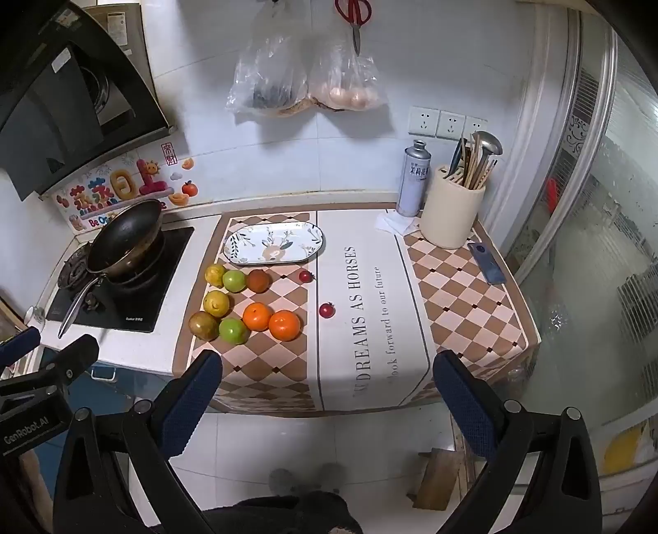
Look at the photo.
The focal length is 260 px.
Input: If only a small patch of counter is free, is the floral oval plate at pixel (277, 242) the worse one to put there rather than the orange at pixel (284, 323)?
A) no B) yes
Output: B
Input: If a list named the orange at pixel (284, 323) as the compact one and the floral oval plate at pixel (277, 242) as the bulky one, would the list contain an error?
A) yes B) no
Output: B
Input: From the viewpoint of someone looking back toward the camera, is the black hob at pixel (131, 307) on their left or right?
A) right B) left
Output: A
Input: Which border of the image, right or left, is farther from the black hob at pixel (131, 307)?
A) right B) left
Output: A
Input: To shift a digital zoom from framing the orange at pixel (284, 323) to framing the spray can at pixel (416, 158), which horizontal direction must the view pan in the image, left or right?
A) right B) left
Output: A
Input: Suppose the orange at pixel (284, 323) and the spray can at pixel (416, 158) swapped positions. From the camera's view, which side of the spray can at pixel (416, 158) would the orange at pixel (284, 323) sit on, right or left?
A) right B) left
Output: A
